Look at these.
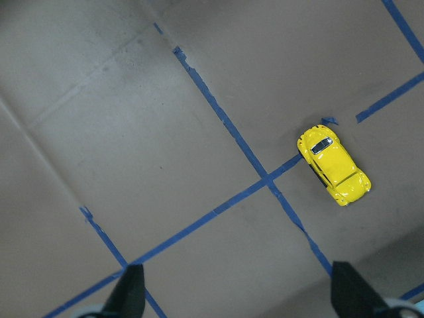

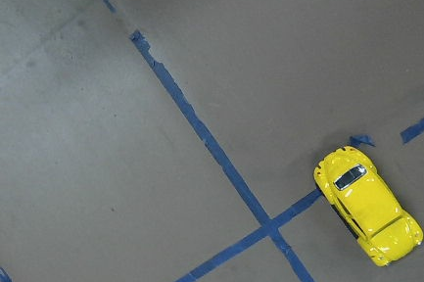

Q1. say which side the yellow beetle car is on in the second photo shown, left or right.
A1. right

